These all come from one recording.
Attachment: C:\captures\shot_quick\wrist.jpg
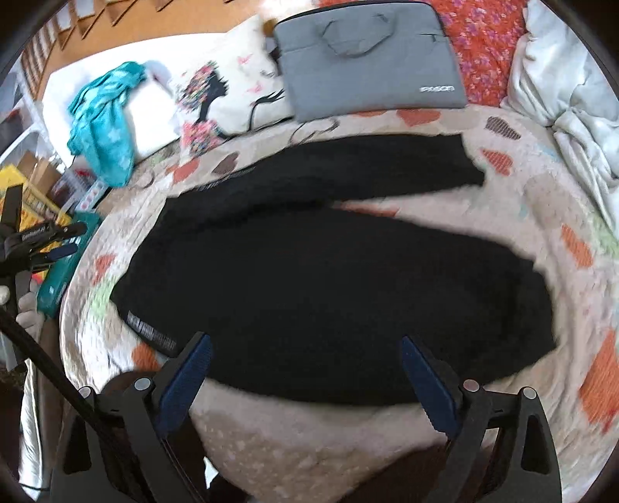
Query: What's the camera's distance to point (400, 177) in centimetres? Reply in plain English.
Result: Point (400, 177) has a depth from the camera of 24 cm.
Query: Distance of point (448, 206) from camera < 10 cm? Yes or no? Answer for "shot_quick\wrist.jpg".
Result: No
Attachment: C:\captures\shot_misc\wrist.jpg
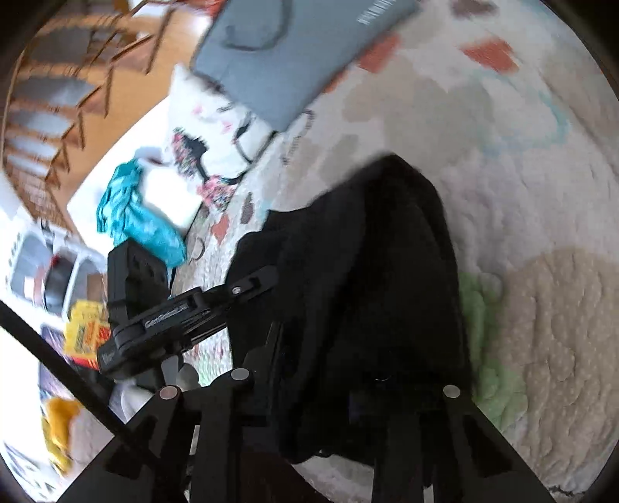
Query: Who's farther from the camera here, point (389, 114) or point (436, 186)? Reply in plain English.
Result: Of point (389, 114) and point (436, 186), the one farther from the camera is point (389, 114).
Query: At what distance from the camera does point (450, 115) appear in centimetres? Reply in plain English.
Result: The distance between the lens and point (450, 115) is 13 cm.
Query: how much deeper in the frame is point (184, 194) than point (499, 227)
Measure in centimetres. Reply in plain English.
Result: Relative to the camera, point (184, 194) is deeper than point (499, 227) by 67 cm.
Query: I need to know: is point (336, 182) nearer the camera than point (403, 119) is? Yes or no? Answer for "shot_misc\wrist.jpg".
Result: No
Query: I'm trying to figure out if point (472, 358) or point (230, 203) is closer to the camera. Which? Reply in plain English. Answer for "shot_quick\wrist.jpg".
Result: Of point (472, 358) and point (230, 203), nearest the camera position is point (472, 358).
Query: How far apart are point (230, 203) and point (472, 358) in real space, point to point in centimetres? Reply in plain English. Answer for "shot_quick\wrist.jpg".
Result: The Euclidean distance from point (230, 203) to point (472, 358) measures 31 cm.
